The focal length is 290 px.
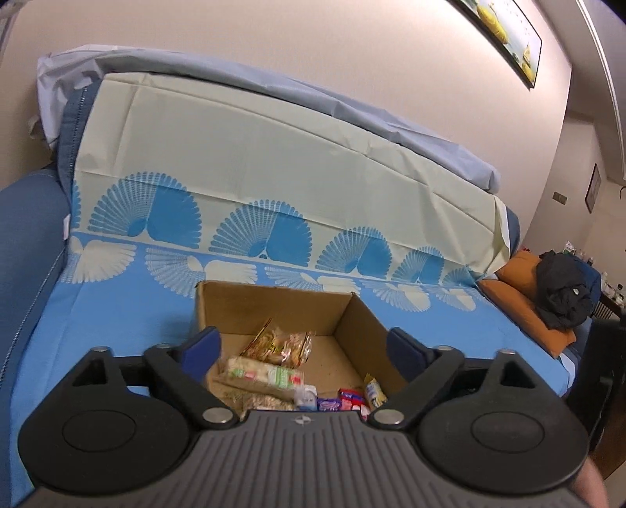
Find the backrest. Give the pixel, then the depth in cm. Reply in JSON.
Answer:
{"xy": [274, 156], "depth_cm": 67.2}

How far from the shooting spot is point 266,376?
0.373 meters

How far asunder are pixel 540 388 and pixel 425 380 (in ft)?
0.124

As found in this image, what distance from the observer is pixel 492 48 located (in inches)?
35.39

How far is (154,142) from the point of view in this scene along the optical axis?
53.9 centimetres

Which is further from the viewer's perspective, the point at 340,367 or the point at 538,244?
the point at 538,244

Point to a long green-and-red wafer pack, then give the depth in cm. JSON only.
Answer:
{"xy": [264, 375], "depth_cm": 37.3}

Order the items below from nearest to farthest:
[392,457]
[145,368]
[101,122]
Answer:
[392,457]
[145,368]
[101,122]

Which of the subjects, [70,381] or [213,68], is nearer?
[70,381]

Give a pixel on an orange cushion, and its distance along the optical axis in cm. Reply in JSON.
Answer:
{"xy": [523, 301], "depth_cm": 101.2}

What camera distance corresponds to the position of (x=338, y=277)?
2.761 ft

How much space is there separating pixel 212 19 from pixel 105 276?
721 millimetres

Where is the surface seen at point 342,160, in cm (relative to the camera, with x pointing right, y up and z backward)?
(9.8, 27.6, -75.4)

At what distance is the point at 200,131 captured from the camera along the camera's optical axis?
58.0cm

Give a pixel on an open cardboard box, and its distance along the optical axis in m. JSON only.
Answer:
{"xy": [354, 326], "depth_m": 0.507}

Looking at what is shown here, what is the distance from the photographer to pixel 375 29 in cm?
73.1

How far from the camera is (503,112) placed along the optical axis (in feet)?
3.541

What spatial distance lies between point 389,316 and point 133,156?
0.742 metres

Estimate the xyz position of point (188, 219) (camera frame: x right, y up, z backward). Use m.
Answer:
(-0.271, 0.097, -0.626)

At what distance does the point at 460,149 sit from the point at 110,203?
3.982 feet

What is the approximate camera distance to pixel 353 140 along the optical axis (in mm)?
753
